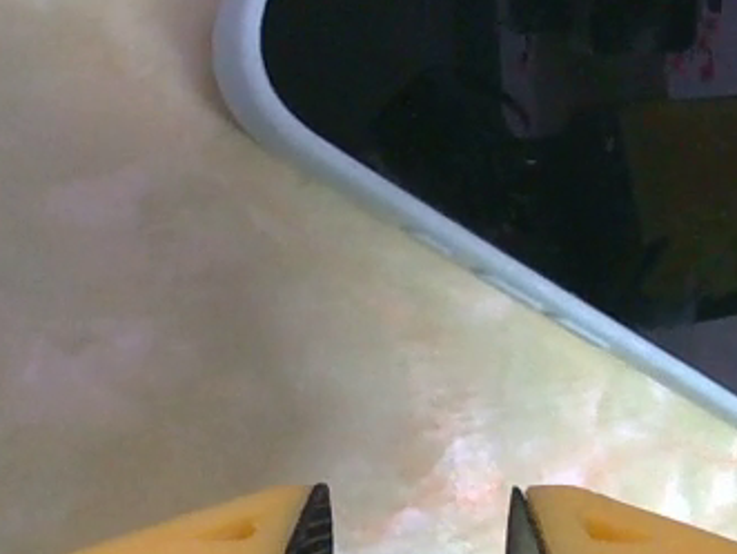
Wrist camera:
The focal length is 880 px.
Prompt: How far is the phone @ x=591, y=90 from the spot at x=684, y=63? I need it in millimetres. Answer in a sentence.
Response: I'd say 20 millimetres.

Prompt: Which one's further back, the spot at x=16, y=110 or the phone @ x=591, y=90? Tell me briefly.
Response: The phone @ x=591, y=90, I'd say.

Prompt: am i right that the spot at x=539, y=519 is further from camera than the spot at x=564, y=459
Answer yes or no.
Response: No

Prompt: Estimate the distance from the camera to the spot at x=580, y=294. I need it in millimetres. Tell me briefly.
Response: Around 117 millimetres.

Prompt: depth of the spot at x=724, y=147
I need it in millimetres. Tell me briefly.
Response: 131 millimetres, roughly.

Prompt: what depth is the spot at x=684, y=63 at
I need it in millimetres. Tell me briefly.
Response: Roughly 126 millimetres from the viewpoint.

